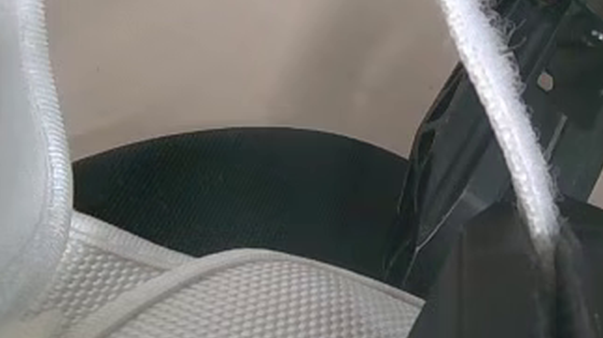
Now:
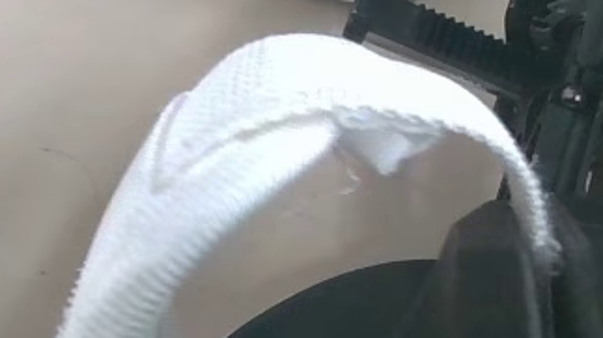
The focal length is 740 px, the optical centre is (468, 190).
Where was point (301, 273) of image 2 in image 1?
[221, 129]
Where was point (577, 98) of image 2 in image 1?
out of view
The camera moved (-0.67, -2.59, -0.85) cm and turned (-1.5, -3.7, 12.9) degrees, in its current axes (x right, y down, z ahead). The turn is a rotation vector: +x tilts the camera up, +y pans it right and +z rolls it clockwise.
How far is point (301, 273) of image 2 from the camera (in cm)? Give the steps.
Match in image 1: (221, 129)
Lens distortion: small
With the camera's turn undone = (221, 129) rotated by (1.5, 3.7, -12.9) degrees = (263, 161)
Parallax in y = 161 − 273 = -112 px
Pixels from centre = 161 − 190 = -29 px
Depth = (focal length × move down − pixels from centre × move ahead) ÷ parallax = (740 × (-2.59) − (-29) × (-0.85)) ÷ (-112) = (-1916.6 − 24.65) ÷ (-112) = -1941.25 ÷ (-112) = 17.3 cm
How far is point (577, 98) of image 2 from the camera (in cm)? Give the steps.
Match in image 1: out of view, so can't triangulate
Estimated depth ≈ 14.9 cm
